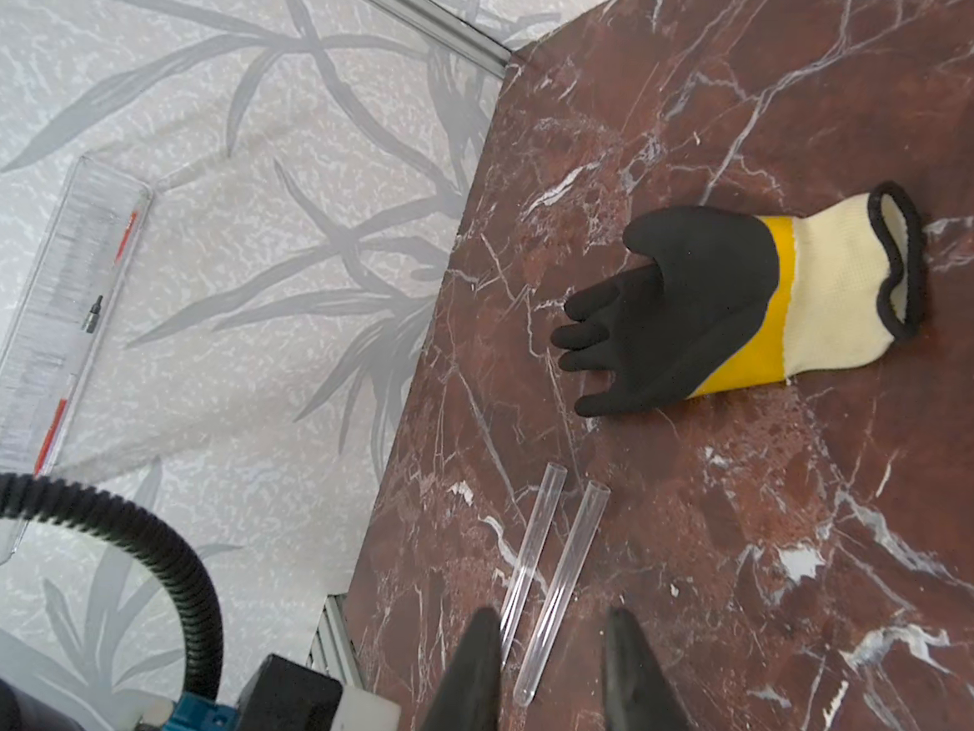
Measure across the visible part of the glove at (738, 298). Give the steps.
Real size ≈ 9.4 cm
Edge pixels: (721, 210), (756, 384)
Size in pixels = √((756 - 721)² + (384 - 210)²) = 177 px
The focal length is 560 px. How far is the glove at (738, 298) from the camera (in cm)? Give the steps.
Depth = focal length · real size / size in pixels = 560 · 9.4 / 177 = 29.7 cm
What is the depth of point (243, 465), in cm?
69.3
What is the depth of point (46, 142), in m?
0.567
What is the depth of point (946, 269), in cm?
23.9
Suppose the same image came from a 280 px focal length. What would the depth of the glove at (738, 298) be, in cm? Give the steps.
Depth = focal length · real size / size in pixels = 280 · 9.4 / 177 = 14.9 cm
